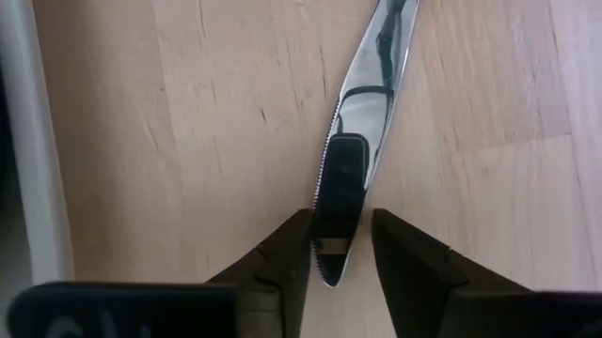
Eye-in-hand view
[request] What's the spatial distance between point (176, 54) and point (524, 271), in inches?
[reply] roughly 5.4 in
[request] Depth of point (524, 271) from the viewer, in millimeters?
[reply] Maybe 103 mm.
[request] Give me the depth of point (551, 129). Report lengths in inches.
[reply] Roughly 4.0 in from the viewpoint.
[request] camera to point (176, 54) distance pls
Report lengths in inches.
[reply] About 3.9 in.
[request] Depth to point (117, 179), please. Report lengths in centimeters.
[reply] 10.6 cm.
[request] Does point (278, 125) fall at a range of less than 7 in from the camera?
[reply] yes
